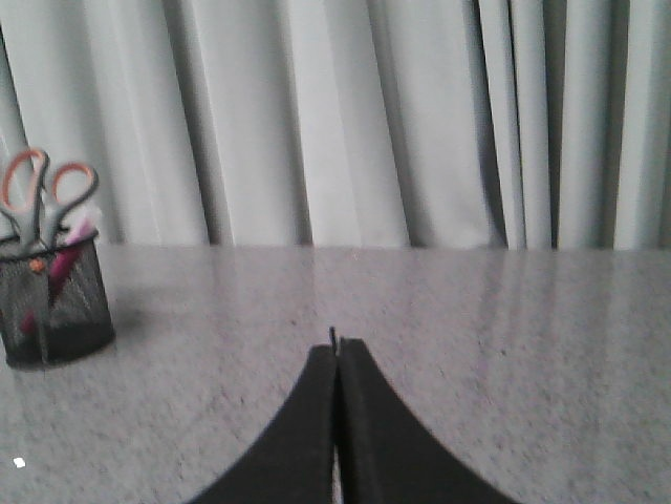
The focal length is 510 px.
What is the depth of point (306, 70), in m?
0.627
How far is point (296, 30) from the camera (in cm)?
61.9
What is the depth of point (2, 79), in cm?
74.5
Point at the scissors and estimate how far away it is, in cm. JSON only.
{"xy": [38, 235], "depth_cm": 44.2}
